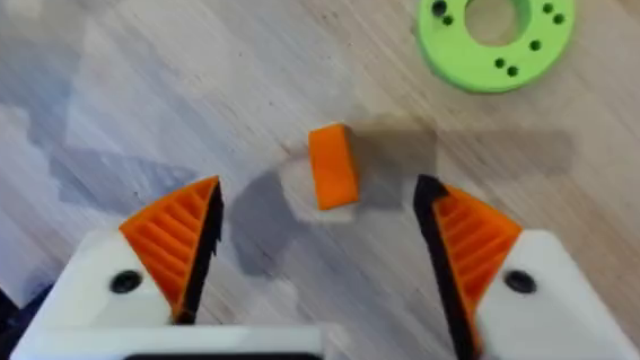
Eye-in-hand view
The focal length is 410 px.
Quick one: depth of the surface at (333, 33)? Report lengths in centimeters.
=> 27.0 centimeters
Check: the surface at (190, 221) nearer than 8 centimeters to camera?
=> No
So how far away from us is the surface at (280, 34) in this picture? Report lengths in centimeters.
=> 27.3 centimeters
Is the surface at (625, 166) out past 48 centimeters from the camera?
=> No
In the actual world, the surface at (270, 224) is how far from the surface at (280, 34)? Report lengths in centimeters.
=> 12.9 centimeters
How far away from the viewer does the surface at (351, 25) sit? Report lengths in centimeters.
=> 26.8 centimeters
